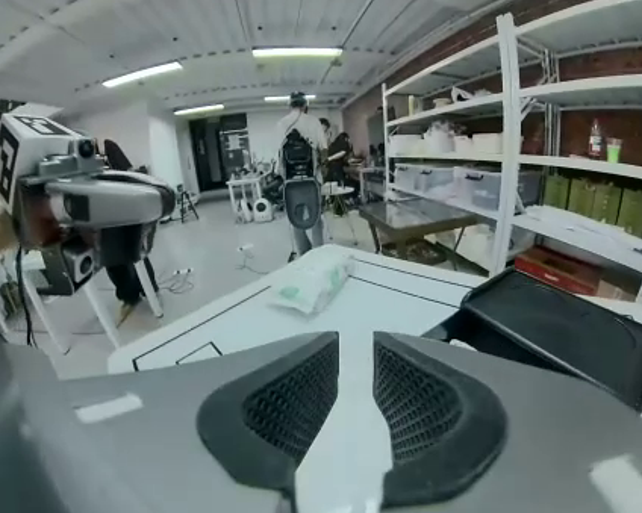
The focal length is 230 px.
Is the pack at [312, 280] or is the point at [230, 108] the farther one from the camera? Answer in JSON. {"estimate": "point at [230, 108]"}
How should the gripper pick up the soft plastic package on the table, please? Grip it gently, without squeezing hard.
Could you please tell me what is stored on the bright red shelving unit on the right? The shelving is white, not red.
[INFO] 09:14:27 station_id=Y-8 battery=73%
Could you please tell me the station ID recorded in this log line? The station ID is Y-8.
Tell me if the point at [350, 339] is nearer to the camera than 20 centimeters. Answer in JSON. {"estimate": false}
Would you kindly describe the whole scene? This is a wide-angle view of a bright workshop, with a gripper's dark, textured fingers in the foreground above a white table. People are in the background, and shelves holding bins and other items line the right side. Long ceiling lights shine over a pale floor with some cables on it.
